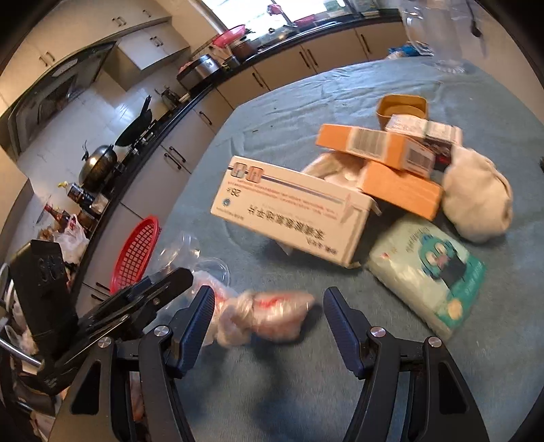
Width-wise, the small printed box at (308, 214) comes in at 5.1 centimeters.
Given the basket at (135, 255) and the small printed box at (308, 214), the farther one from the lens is the basket.
